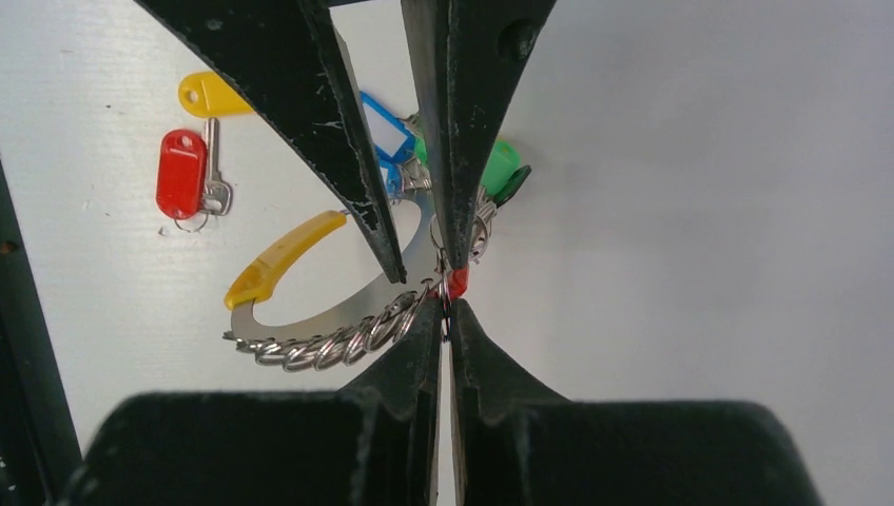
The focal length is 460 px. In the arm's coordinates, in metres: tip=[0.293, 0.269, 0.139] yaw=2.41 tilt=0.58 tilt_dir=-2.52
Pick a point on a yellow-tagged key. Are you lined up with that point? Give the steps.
Yellow-tagged key: pixel (209, 99)
Going straight down, the gripper lands at: (416, 211)
Gap right in the picture ≈ -0.106 m
Gap up in the picture ≈ 0.064 m
Picture right, in the arm's axes = (cos(yaw), sin(yaw)) = (cos(2.41), sin(2.41)) = (-0.744, 0.668)
Picture up, in the arm's axes = (-sin(yaw), cos(yaw)) = (-0.668, -0.744)
Move = gap right * picture right + gap up * picture up = -0.106 * (-0.744, 0.668) + 0.064 * (-0.668, -0.744) = (0.036, -0.118) m
Target = tip + move = (0.293, 0.269) + (0.036, -0.118) = (0.329, 0.151) m
Length of the move = sqrt(0.036^2 + (-0.118)^2) = 0.123 m
Lined up (within 0.02 m)? 0.123 >= 0.02, so no
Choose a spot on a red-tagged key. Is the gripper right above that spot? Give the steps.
Red-tagged key: pixel (178, 190)
Going straight down, the gripper lands at: (416, 211)
Gap right in the picture ≈ -0.129 m
Gap up in the picture ≈ 0.018 m
Picture right, in the arm's axes = (cos(yaw), sin(yaw)) = (cos(2.41), sin(2.41)) = (-0.744, 0.668)
Picture up, in the arm's axes = (-sin(yaw), cos(yaw)) = (-0.668, -0.744)
Move = gap right * picture right + gap up * picture up = -0.129 * (-0.744, 0.668) + 0.018 * (-0.668, -0.744) = (0.084, -0.100) m
Target = tip + move = (0.293, 0.269) + (0.084, -0.100) = (0.377, 0.169) m
Length of the move = sqrt(0.084^2 + (-0.100)^2) = 0.131 m
Lined up (within 0.02 m)? 0.131 >= 0.02, so no
